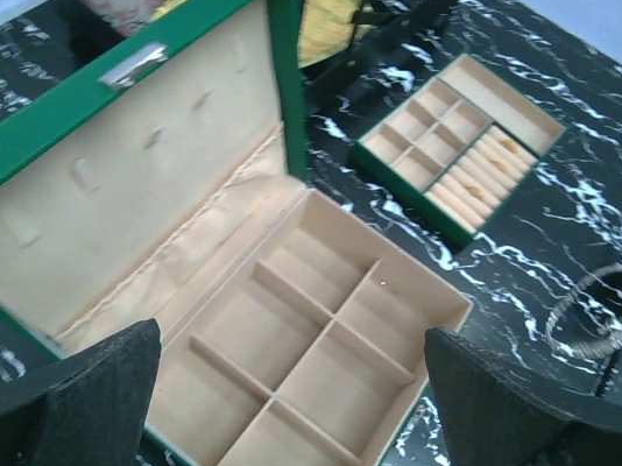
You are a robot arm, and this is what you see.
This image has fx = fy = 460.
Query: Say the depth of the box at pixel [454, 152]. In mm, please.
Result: approx. 500 millimetres
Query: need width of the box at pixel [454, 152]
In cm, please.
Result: approx. 15 centimetres
